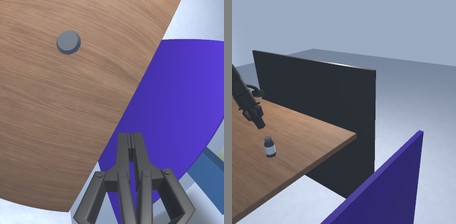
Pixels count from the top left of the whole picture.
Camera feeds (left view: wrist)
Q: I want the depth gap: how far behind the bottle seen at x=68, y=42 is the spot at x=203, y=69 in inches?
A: 11.5 in
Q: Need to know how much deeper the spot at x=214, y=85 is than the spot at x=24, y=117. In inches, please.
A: 4.7 in
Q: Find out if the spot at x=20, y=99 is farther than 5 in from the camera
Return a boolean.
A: true
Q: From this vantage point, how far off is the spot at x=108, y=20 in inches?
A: 9.0 in
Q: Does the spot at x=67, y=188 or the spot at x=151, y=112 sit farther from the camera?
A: the spot at x=151, y=112
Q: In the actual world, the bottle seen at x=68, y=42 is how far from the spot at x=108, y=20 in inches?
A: 5.3 in
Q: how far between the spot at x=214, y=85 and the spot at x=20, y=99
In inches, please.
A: 25.8 in
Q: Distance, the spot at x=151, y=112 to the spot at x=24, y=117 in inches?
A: 24.5 in
